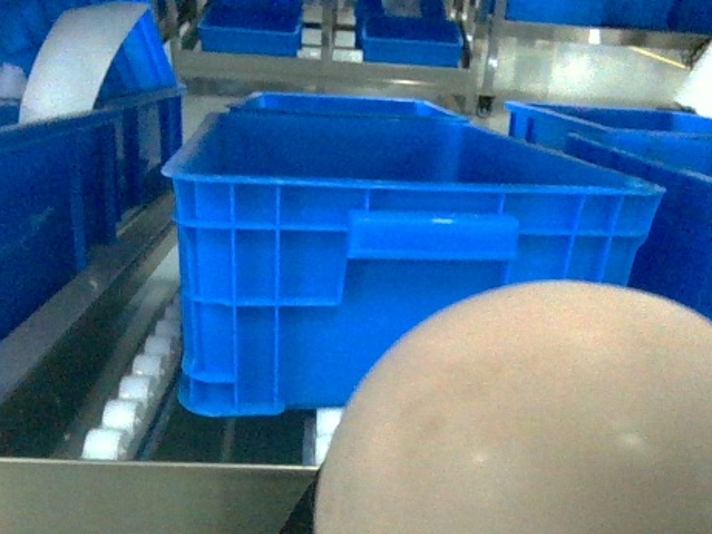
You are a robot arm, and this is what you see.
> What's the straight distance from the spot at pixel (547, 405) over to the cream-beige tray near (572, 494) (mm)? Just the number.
10
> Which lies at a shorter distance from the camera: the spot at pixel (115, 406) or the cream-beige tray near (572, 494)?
cream-beige tray near (572, 494)
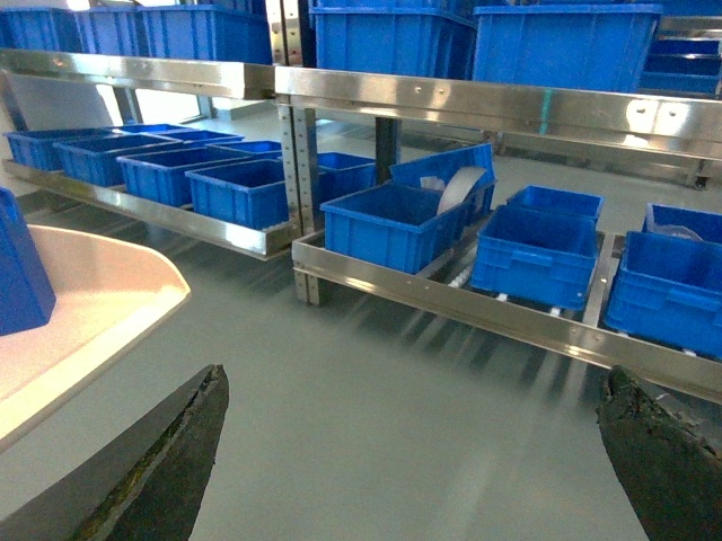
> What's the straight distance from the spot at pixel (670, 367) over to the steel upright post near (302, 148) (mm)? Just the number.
1217
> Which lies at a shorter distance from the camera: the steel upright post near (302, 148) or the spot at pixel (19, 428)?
spot at pixel (19, 428)
